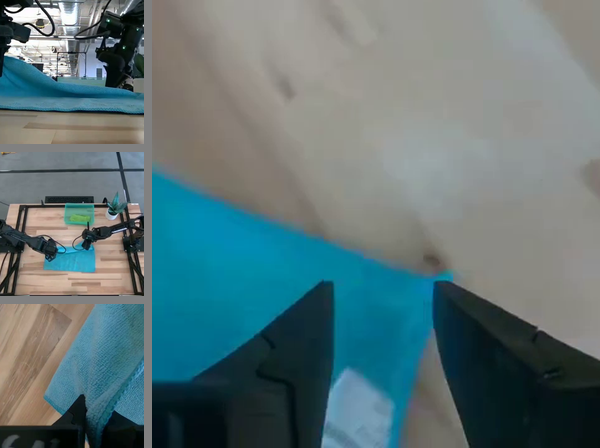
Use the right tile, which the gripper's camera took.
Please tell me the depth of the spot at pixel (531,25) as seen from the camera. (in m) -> 0.134 meters
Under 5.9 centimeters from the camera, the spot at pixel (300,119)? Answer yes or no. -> No
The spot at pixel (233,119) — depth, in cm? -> 13.1 centimeters
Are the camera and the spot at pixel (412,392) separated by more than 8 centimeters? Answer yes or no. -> Yes
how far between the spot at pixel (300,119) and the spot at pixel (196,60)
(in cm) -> 4.2 centimeters
